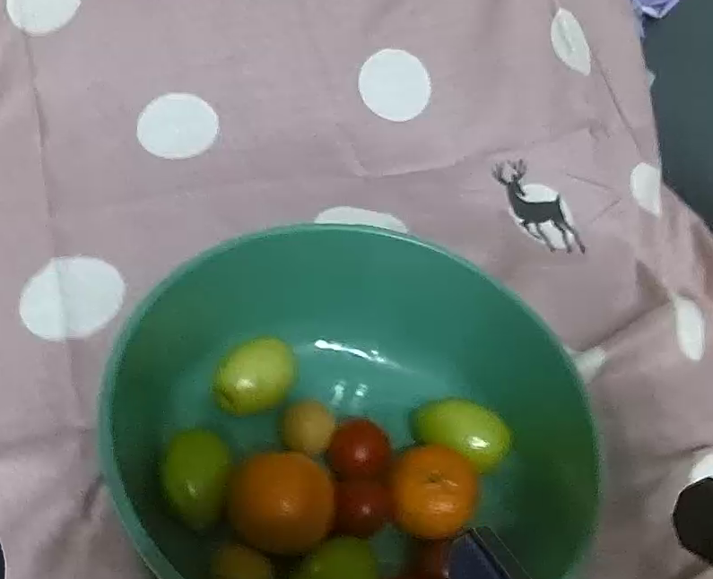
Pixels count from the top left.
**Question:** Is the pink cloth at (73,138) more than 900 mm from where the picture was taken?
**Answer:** No

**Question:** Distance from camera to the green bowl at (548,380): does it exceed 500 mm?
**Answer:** No

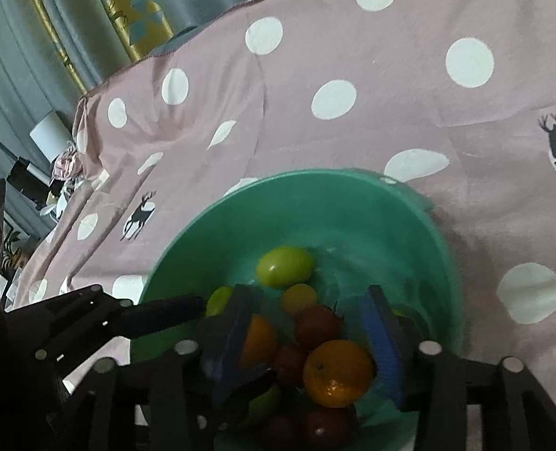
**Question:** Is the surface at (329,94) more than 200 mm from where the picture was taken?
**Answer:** Yes

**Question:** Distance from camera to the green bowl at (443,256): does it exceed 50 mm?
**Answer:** Yes

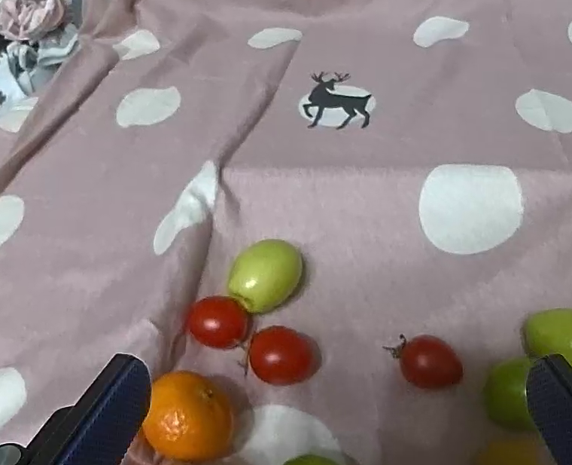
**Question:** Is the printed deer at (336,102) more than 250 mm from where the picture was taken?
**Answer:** Yes

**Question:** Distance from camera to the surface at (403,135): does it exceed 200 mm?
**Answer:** Yes

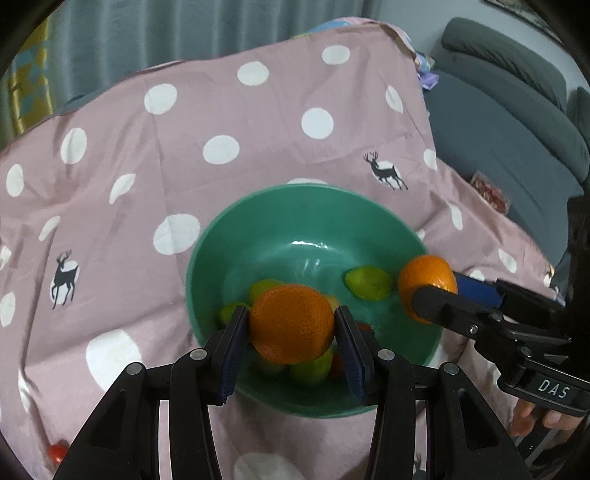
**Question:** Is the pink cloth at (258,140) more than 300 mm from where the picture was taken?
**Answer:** Yes

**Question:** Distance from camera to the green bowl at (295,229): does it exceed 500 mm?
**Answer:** No

